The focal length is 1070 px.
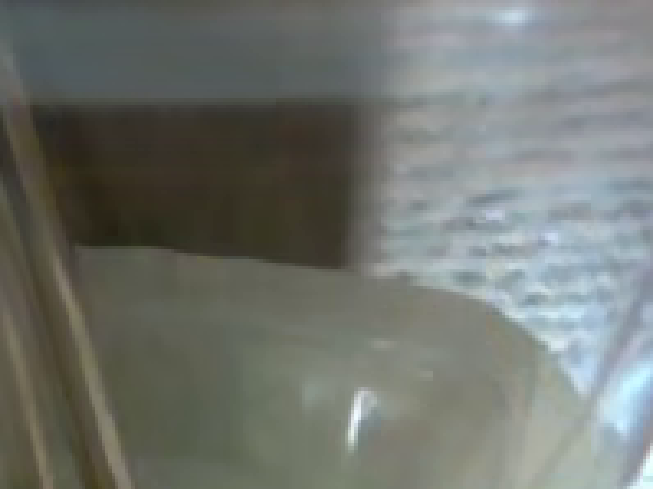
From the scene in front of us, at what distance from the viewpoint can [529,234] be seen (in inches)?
3.65

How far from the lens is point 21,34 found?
77 millimetres

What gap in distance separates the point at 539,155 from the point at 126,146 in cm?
3.2

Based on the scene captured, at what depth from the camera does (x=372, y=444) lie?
0.096 metres

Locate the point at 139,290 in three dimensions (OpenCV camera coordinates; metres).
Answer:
(-0.015, 0.004, 0.086)

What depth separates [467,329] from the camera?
9.5 cm

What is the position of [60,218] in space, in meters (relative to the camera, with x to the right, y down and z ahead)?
(-0.021, -0.002, 0.082)

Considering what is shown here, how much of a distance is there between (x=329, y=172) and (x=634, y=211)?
0.99 inches

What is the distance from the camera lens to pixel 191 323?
0.289 feet

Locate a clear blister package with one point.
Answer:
(67, 382)

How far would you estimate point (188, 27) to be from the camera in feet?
0.262

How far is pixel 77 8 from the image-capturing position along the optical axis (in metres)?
0.077

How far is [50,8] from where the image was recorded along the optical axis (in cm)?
7.7

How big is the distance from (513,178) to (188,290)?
2.7cm
